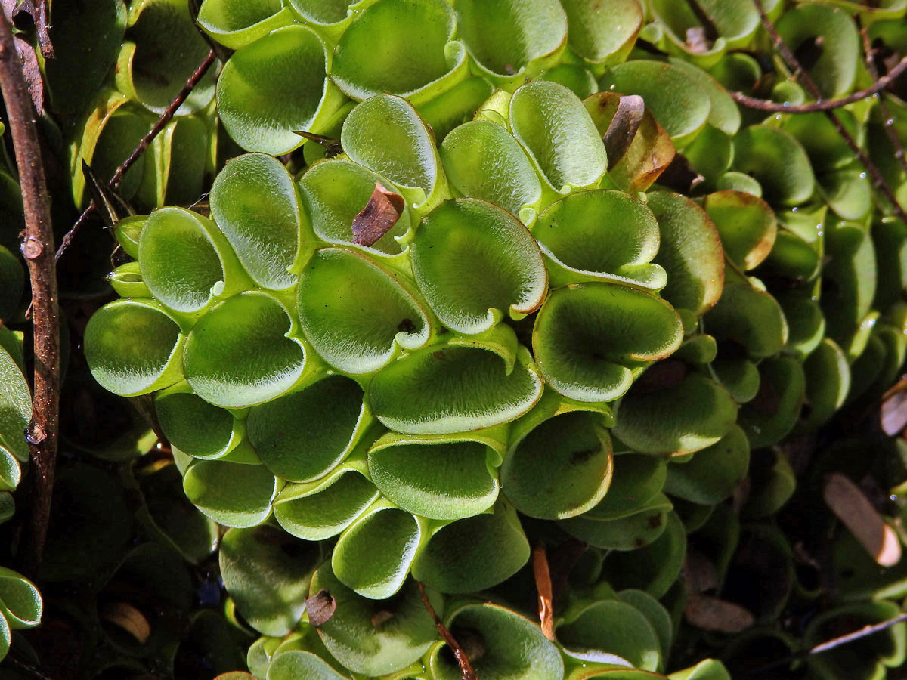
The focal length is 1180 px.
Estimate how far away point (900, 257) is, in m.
0.168
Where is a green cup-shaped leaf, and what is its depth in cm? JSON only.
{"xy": [453, 390], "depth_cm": 12.0}
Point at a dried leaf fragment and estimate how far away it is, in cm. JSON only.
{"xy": [862, 520], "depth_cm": 16.6}
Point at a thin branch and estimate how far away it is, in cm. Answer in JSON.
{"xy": [141, 146], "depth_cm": 13.2}
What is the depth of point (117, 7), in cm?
13.6
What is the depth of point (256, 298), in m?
0.119
